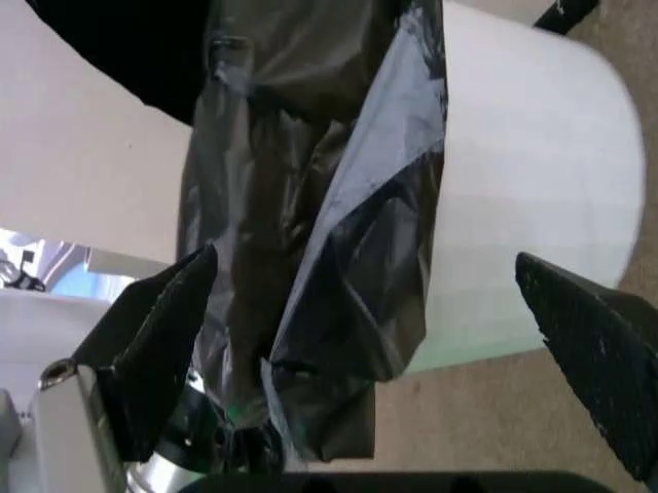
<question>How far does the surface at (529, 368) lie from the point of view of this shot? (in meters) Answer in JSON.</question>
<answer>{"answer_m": 0.485}</answer>
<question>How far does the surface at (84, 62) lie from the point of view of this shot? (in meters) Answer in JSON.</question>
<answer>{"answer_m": 0.428}</answer>
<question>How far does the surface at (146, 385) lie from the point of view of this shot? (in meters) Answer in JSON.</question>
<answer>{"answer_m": 0.078}</answer>
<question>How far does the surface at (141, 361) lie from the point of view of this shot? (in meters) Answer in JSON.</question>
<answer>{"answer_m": 0.076}</answer>
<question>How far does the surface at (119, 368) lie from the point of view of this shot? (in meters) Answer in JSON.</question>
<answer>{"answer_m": 0.069}</answer>
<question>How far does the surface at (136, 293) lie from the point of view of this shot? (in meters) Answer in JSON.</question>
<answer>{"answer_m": 0.089}</answer>
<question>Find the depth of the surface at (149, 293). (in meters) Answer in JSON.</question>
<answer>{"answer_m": 0.089}</answer>
